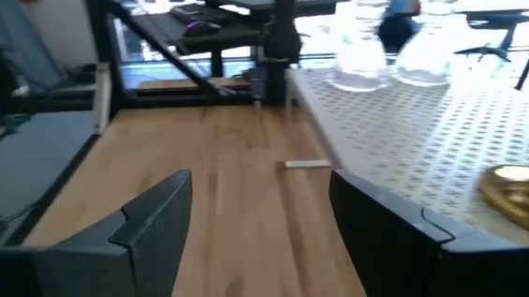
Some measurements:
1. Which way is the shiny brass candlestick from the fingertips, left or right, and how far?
right by 15.6 cm
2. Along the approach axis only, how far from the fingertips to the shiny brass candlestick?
6.7 cm
